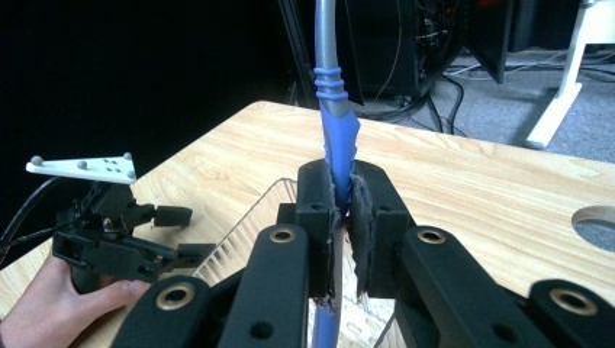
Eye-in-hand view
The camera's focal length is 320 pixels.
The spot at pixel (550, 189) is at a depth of 29 cm.
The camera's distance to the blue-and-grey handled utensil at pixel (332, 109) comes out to 10 cm.
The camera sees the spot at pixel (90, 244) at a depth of 25 cm.
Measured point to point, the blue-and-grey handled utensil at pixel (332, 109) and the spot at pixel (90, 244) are 25 cm apart.
